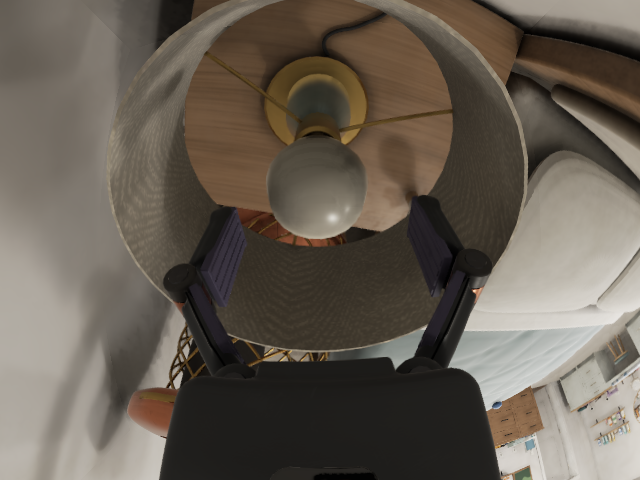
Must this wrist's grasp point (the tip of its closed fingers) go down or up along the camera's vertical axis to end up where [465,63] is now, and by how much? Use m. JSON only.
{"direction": "up", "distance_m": 0.072}

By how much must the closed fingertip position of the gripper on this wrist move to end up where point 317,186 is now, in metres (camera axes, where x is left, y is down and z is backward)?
(0.004, -0.018, 0.004)

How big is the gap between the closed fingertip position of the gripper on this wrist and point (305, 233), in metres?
0.020

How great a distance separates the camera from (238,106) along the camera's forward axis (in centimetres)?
38.1

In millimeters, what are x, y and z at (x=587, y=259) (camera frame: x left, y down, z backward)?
(-579, 42, -411)

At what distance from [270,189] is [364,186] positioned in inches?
1.97

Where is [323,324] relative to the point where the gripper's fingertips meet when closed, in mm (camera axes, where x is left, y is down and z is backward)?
(0, 71, -69)

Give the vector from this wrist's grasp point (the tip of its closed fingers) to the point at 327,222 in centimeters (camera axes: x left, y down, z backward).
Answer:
(-0.1, -0.2, -0.7)

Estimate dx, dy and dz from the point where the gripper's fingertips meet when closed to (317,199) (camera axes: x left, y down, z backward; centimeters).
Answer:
(0.4, -1.2, 0.2)

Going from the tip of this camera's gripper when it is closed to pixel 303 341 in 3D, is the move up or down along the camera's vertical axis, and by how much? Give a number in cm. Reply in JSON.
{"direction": "down", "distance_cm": 7.9}

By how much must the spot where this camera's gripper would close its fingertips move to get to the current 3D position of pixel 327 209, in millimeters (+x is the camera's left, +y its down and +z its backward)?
(-1, -8, -2)

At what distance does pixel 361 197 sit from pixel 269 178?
51mm

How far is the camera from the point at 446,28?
6.4 cm

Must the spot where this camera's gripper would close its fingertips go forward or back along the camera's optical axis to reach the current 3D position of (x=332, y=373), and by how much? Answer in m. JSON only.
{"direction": "back", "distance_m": 0.078}

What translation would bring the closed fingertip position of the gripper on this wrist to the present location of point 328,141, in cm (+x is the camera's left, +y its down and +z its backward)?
(-0.2, -4.4, -0.4)

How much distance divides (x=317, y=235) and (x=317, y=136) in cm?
5.6

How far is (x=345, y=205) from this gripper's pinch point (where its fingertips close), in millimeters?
15

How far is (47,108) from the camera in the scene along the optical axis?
0.815ft

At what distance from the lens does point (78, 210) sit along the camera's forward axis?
1.291ft

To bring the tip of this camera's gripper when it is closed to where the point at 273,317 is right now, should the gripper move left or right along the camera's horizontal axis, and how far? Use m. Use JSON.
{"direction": "left", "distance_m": 0.037}
